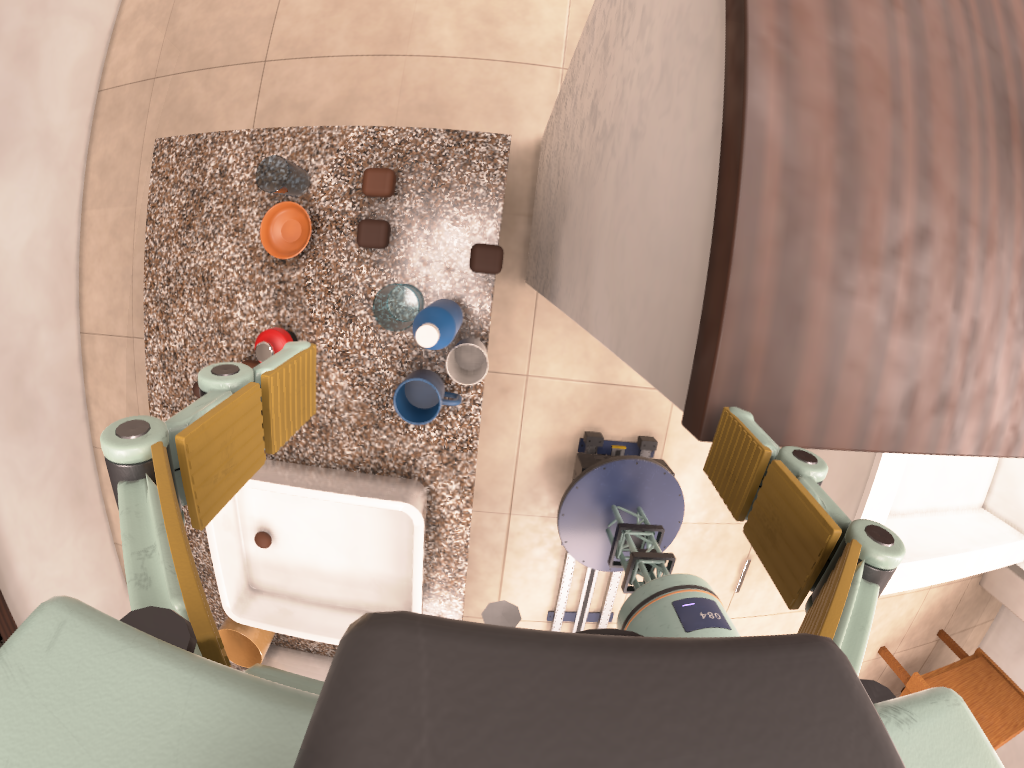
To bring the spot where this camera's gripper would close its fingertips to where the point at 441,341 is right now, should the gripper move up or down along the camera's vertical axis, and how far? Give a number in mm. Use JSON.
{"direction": "up", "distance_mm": 77}

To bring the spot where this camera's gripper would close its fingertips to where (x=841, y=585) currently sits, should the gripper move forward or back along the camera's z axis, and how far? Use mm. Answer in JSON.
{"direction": "back", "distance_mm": 113}

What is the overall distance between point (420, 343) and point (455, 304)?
0.224 meters

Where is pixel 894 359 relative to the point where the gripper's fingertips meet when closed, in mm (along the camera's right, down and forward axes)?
(201, -24, 1)

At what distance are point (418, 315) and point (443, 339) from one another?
0.194ft

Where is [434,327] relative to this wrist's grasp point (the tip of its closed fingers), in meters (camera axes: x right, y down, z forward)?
(-0.115, -0.093, 0.501)

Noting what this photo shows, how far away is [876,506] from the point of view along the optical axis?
1433mm

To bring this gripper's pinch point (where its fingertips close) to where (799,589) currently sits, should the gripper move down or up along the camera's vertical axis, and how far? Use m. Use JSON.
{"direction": "down", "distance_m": 0.052}

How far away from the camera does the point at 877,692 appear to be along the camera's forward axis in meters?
0.043

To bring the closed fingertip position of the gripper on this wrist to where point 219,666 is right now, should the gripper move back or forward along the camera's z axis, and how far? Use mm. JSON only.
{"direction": "back", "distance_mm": 169}

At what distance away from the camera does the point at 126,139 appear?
154.7 centimetres

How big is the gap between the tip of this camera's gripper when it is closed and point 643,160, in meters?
0.272

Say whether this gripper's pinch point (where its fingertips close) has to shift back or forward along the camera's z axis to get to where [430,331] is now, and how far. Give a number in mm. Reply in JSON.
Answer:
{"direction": "forward", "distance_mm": 497}

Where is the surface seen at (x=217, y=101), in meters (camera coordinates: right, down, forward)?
(-1.220, -1.171, 1.546)

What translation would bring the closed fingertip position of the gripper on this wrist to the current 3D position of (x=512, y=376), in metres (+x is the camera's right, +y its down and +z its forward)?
(-0.001, -0.039, 1.669)

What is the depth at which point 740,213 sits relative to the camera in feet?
0.615

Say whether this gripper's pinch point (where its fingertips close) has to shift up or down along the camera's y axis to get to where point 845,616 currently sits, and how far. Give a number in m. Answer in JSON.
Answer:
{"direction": "down", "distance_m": 0.040}

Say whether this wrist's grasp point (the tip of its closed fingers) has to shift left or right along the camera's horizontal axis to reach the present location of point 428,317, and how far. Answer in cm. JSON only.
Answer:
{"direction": "left", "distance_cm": 13.1}

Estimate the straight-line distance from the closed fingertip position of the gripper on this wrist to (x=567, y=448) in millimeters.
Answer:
1780

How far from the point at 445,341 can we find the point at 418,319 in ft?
0.181
